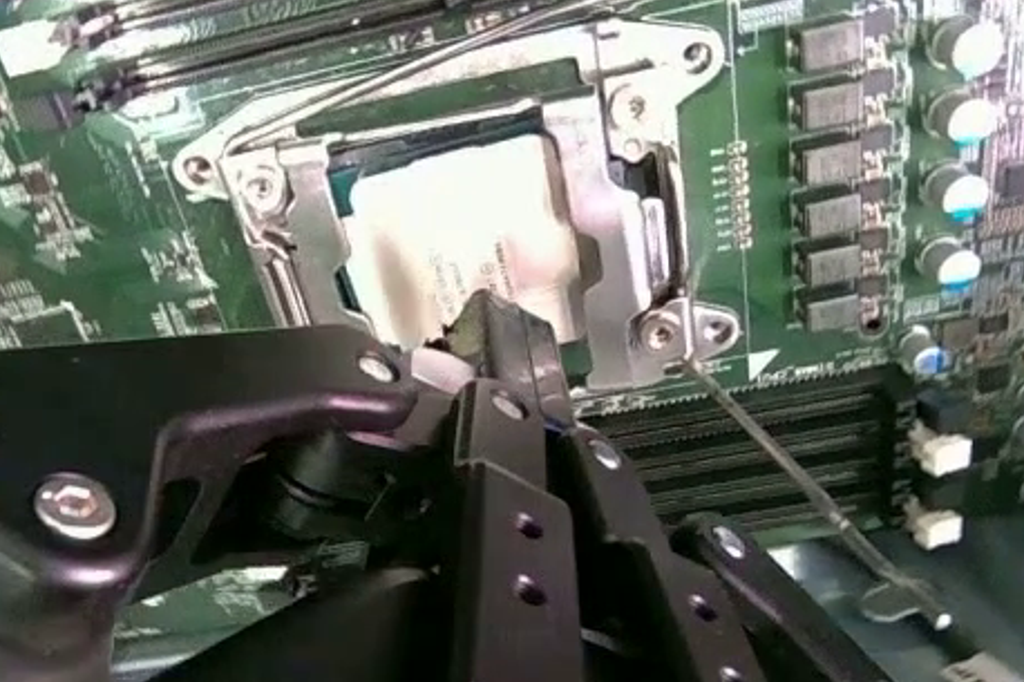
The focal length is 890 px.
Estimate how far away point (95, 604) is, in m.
0.069
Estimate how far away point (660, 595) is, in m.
0.092
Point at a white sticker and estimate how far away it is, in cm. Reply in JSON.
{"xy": [980, 676], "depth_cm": 17.8}
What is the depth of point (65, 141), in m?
0.168
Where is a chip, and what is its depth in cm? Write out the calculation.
Location: (826, 45)
Opposite edges: (798, 52), (862, 39)
Apparent size = √((862 - 798)² + (52 - 39)²) = 65 px
Physical size ≈ 1.1 cm
Distance from the camera = focal length · physical size / apparent size = 890 · 1.1 / 65 = 15.1 cm
